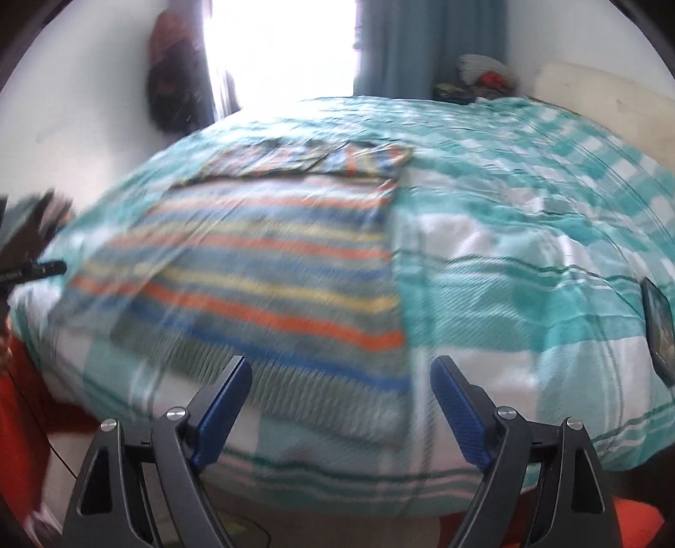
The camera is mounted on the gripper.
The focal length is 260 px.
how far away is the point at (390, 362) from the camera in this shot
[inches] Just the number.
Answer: 4.9
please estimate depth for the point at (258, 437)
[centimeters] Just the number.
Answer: 10.9
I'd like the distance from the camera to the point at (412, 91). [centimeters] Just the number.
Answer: 173.9
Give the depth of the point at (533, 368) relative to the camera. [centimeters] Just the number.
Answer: 11.2
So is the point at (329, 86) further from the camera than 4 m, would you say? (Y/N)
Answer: N
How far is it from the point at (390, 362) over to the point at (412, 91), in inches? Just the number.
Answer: 91.2
